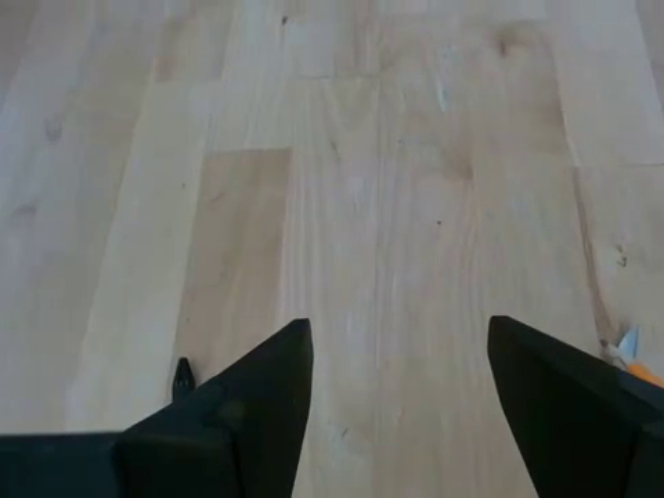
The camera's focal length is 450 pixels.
> Estimate the camera's range to the worktop at (381, 180). (in m) Number only.
0.225
> In terms of distance from the camera, does the surface at (616, 313) exceed the surface at (299, 40)? Write 1 for yes and 0 for no.
0
> Compare the surface at (65, 256) with the surface at (144, 43): which one is closer to the camera?
surface at (65, 256)
